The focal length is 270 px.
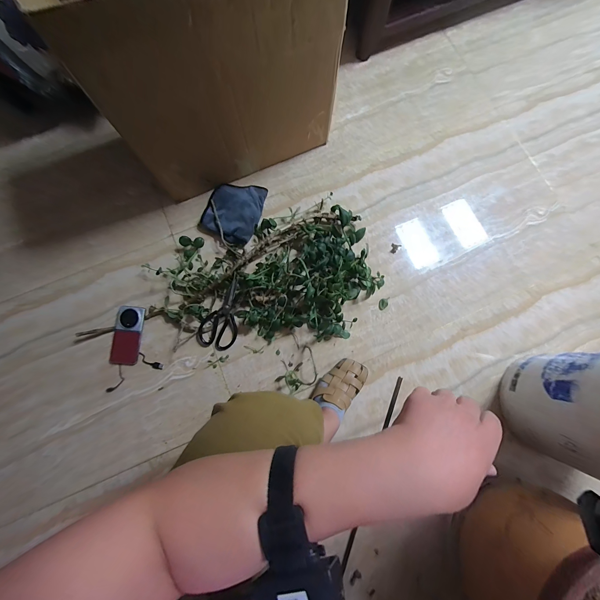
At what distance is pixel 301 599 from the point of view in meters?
0.213

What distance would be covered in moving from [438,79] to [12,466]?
1.897 metres

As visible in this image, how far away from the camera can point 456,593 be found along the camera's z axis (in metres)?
0.687

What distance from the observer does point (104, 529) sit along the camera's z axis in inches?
7.96

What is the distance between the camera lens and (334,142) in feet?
3.121

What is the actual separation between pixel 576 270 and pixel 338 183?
2.694ft

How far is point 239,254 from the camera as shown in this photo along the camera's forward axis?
2.844 feet

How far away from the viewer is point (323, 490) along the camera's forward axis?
21.8 cm

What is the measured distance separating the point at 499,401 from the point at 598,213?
742 mm

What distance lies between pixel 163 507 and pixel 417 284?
817 millimetres

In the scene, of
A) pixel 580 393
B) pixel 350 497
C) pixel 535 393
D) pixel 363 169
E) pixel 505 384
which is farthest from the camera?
pixel 363 169

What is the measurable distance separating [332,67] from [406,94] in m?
0.488

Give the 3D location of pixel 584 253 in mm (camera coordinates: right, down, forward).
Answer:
(935, -155, 887)

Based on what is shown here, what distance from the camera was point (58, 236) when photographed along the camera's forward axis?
100.0 cm

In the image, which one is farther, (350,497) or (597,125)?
(597,125)

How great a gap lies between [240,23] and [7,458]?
127.0 cm

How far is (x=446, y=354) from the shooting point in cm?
80.7

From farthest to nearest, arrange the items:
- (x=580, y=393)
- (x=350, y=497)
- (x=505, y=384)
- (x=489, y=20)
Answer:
(x=489, y=20) > (x=505, y=384) > (x=580, y=393) > (x=350, y=497)

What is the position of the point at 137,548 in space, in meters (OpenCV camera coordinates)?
(-0.121, 0.185, 0.201)

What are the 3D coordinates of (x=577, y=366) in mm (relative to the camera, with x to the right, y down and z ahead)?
(625, 150, 611)

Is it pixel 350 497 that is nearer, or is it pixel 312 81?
pixel 350 497

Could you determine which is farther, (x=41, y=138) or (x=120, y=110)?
(x=41, y=138)

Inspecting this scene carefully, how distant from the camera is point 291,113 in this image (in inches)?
30.37
